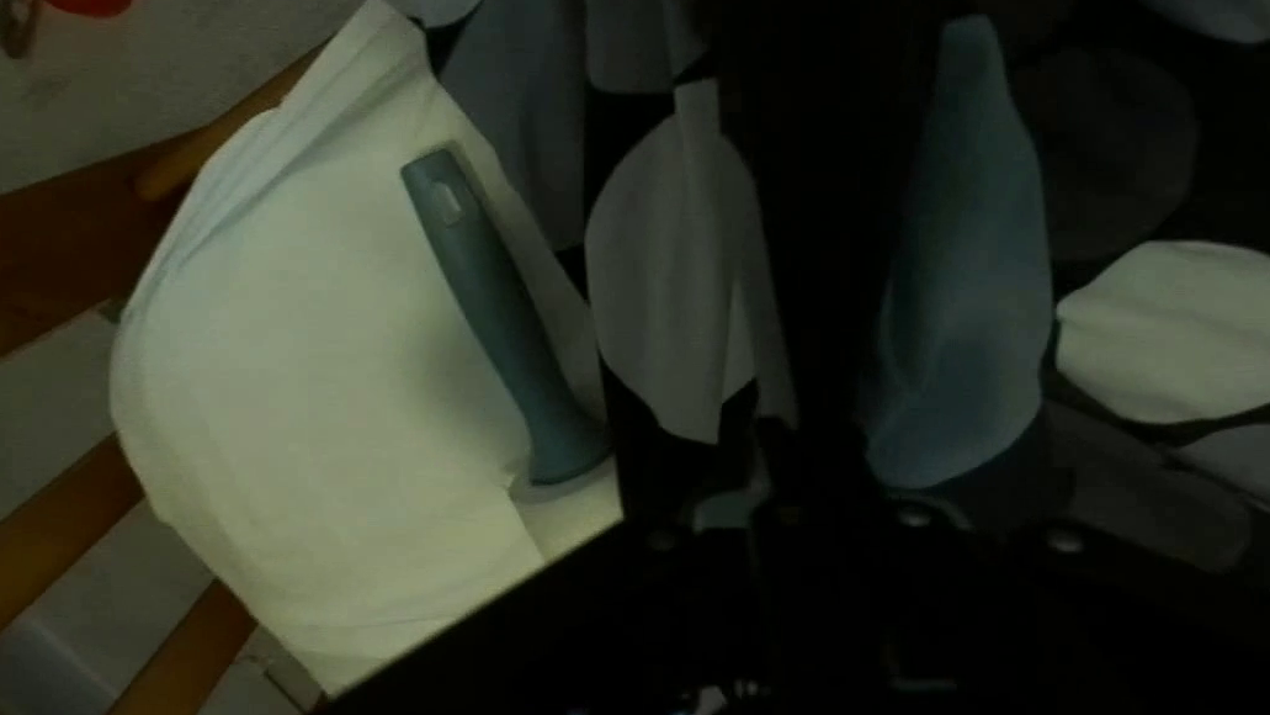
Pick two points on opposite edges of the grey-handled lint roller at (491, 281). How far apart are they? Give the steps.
True span ≈ 13.8 cm
Opposite edges: (436, 150), (575, 478)
Apparent span = sqrt((575 - 436)^2 + (478 - 150)^2) = 356 px
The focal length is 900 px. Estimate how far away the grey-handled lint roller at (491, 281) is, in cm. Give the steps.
Distance = focal length * true span / apparent span = 900 * 13.8 / 356 = 34.9 cm
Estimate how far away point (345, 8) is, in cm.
108.1
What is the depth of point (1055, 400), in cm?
35.0
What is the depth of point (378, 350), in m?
0.390
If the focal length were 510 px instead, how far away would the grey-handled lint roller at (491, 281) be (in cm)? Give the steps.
Distance = focal length * true span / apparent span = 510 * 13.8 / 356 = 19.8 cm
